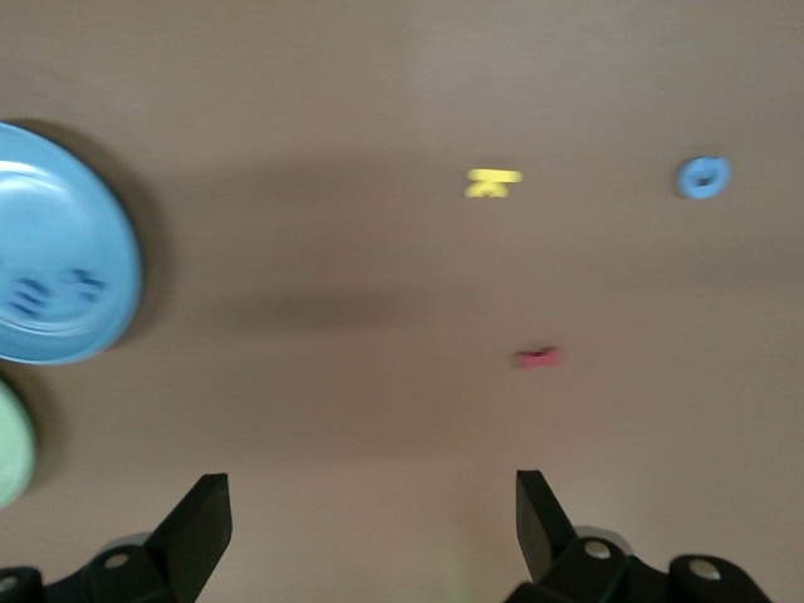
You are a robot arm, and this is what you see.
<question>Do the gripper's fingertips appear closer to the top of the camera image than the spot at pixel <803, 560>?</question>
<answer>yes</answer>
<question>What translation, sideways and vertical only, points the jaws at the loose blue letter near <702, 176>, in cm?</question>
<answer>right by 24.1; up by 13.2</answer>
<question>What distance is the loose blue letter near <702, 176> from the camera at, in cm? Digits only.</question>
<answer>36.9</answer>
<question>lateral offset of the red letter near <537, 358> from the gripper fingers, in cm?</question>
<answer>right by 13.0</answer>
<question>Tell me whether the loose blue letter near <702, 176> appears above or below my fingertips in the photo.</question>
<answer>above</answer>
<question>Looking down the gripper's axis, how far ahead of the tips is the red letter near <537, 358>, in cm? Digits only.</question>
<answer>26.4</answer>
